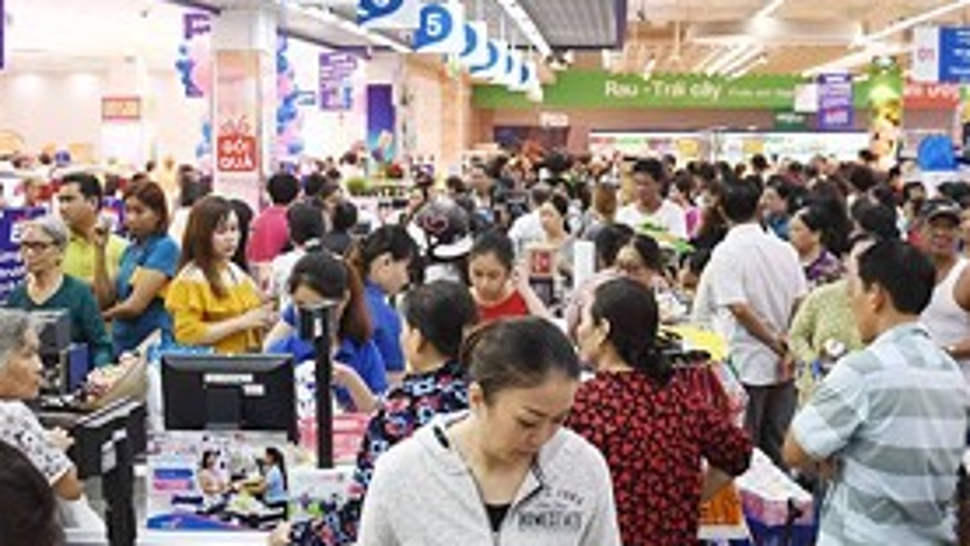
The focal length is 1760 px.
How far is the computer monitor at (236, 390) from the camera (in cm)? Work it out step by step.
Opposite edges: (160, 393), (296, 397)
Physical span: about 36.5 cm
Span in the image = sqrt((296 - 160)^2 + (397 - 393)^2) = 136 px
Depth = focal length * physical span / span in the image = 1760 * 36.5 / 136 = 472.4 cm
